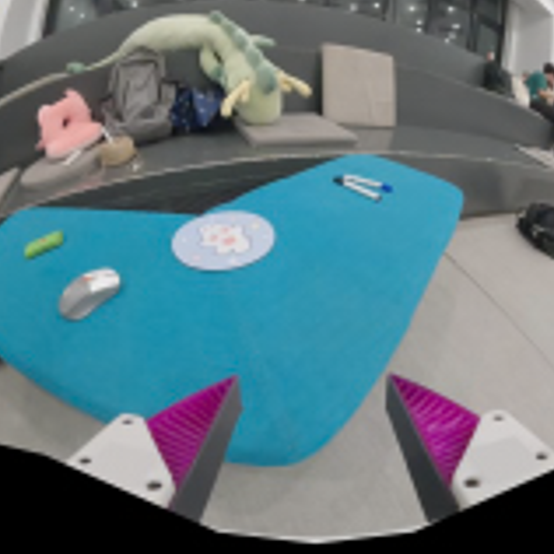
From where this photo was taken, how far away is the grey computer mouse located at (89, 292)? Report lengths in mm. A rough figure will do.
about 419 mm
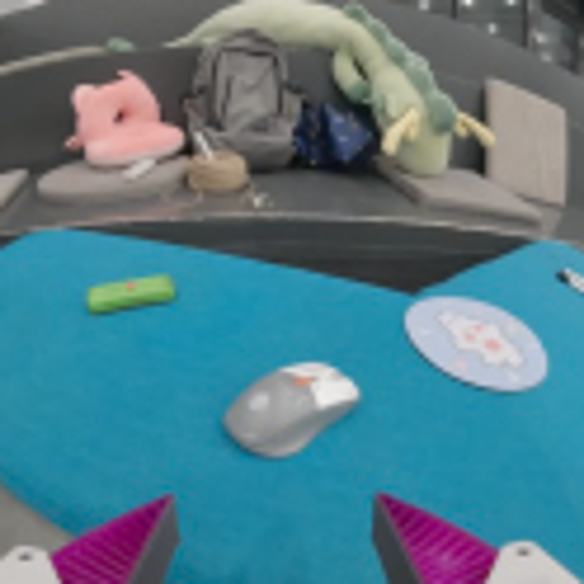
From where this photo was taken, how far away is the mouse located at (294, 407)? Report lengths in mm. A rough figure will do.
about 322 mm
